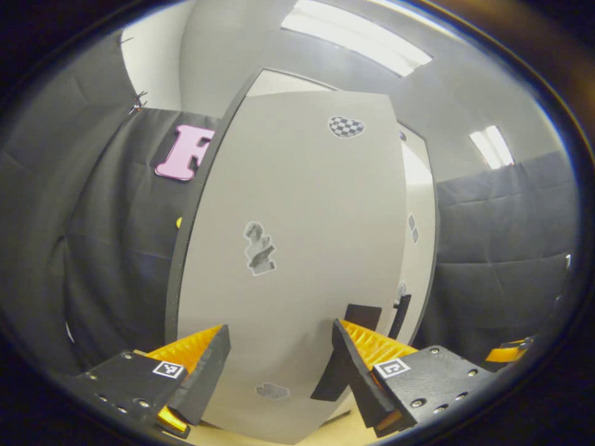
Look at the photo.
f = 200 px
Q: Depth to pixel column 185, row 160, please. In centimeters, please.
A: 75.8 centimetres.
Q: I need to know: is pixel column 191, row 240 nearer the camera than pixel column 116, row 292 is? Return a boolean.
A: True
Q: Need to know if pixel column 181, row 195 is further from the camera than pixel column 257, row 139. Return a boolean.
A: True
Q: camera distance: pixel column 158, row 170 less than pixel column 441, row 199? Return a boolean.
A: True
Q: Calculate the distance from pixel column 181, row 195 to pixel column 441, row 199. In centimeters, please.
A: 151.7 centimetres.
